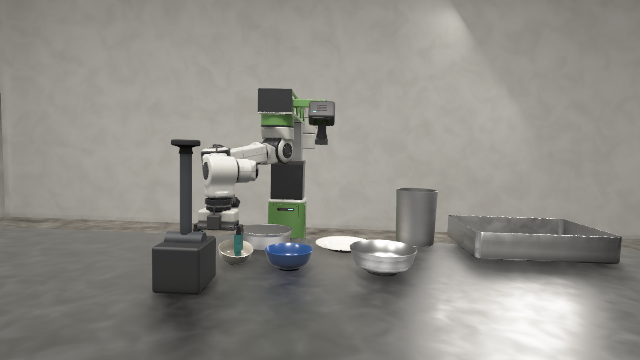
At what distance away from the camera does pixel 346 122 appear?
5.745m

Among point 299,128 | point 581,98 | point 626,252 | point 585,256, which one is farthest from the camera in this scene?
point 581,98

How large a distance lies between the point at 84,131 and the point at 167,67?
165.8 cm

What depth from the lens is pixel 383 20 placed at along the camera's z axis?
5607mm

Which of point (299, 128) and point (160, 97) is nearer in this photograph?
point (299, 128)

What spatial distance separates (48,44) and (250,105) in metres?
3.256

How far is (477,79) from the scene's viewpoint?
5.618 meters

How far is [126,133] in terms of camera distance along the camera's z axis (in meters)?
5.897

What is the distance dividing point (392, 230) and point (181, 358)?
5473 millimetres

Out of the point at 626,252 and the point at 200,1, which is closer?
the point at 626,252

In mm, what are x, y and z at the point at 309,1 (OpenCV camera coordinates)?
(-156, -2645, 5629)

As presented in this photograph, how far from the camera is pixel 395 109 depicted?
5.700 m

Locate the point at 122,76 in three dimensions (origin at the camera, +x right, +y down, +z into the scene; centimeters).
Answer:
(-303.2, -158.9, 583.0)

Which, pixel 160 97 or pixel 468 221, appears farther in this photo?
pixel 160 97

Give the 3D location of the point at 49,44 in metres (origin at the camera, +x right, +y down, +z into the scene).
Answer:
(-4.158, -2.083, 5.837)

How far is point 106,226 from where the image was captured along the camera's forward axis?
556.0cm

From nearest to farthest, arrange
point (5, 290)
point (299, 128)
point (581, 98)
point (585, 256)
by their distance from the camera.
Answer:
point (5, 290), point (585, 256), point (299, 128), point (581, 98)

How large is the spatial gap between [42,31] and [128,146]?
2.173m

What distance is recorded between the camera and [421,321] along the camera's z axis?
2.269 feet

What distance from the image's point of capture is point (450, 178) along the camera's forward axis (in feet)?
18.856

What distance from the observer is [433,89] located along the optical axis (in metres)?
5.655

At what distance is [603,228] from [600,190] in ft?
1.900

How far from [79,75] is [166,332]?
6.540 m
